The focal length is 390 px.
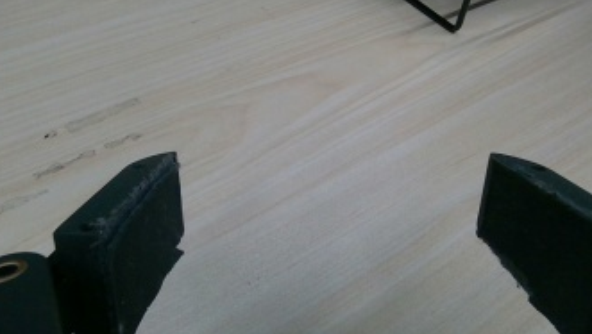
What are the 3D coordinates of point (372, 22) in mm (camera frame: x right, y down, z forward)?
(52, -99, 260)

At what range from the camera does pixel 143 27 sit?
0.849 feet

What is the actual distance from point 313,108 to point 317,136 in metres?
0.021

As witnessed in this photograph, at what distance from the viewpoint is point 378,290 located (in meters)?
0.156

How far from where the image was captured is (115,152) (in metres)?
0.198

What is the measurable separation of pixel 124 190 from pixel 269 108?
142 millimetres

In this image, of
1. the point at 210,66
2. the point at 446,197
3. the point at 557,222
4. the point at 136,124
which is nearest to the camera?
the point at 557,222

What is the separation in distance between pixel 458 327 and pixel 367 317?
0.034 metres

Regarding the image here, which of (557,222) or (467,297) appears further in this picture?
(467,297)

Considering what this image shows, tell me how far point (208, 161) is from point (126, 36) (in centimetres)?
12.5

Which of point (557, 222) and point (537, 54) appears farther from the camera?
point (537, 54)

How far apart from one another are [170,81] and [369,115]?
0.117 metres

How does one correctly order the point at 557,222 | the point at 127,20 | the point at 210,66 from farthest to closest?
the point at 127,20, the point at 210,66, the point at 557,222

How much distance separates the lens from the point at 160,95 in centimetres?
22.1

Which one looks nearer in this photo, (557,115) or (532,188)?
(532,188)

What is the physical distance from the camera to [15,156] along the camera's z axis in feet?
0.646

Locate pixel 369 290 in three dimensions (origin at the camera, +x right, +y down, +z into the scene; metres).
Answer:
(0.029, 0.049, 0.156)

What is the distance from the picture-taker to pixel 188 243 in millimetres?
169

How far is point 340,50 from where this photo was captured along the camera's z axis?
0.796 feet

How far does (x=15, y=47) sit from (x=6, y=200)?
0.410ft

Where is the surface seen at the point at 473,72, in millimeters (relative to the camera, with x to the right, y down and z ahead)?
(106, -57, 230)

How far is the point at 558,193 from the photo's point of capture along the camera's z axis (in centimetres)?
7.5

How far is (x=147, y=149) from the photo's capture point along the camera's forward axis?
0.199 metres
